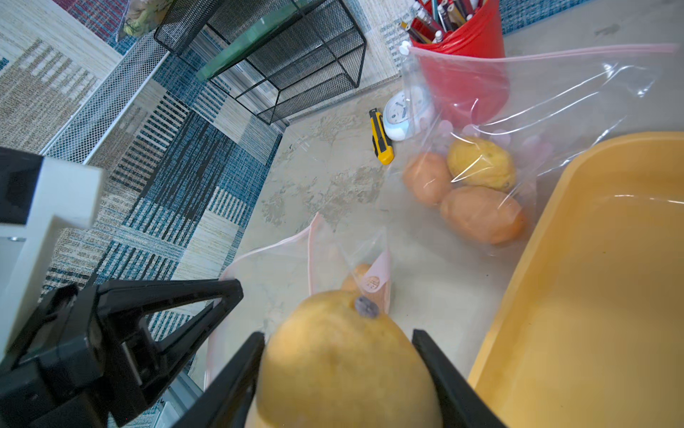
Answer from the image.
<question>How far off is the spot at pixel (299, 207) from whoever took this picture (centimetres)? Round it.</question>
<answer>The camera is 58 cm from the spot at pixel (299, 207).</answer>
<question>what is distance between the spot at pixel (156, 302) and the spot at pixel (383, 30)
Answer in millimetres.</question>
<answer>They're about 594 mm apart.</answer>
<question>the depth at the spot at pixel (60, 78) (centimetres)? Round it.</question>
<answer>Close to 47 cm.</answer>
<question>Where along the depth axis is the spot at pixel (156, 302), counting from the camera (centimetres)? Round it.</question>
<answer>That's 14 cm.</answer>
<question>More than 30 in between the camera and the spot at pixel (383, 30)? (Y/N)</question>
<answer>N</answer>
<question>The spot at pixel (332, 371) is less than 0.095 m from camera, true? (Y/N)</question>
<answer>Y</answer>
